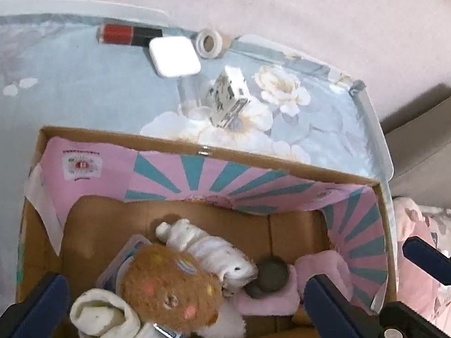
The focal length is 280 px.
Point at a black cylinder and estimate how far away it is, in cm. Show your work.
Location: (271, 277)
Edge pixels: (258, 298), (281, 257)
Span in the image = sqrt((281 - 258)^2 + (298 - 257)^2) = 47 px
Actual span ≈ 4.2 cm
Distance from the camera = focal length * actual span / span in the image = 280 * 4.2 / 47 = 25.0 cm
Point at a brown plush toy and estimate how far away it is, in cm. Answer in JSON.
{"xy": [171, 293], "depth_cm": 17.9}
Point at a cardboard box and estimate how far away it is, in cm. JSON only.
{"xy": [41, 236], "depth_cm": 15.6}
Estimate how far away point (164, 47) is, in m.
0.294
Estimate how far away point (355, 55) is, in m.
0.326
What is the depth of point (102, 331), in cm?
16.6
